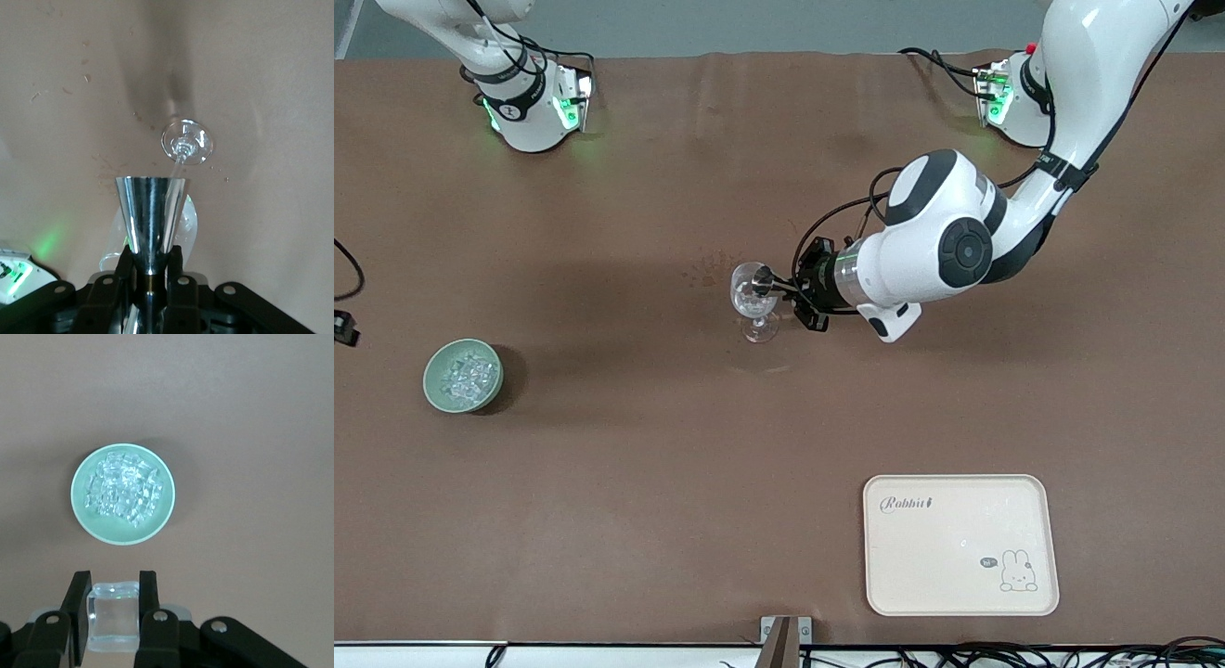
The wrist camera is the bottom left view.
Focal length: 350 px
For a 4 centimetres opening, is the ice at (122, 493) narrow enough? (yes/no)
No

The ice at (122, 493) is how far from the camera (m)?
I'd say 0.469 metres.

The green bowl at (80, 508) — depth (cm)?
Roughly 45.6 centimetres from the viewpoint.

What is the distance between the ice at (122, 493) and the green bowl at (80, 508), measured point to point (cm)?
About 5.9 centimetres apart.

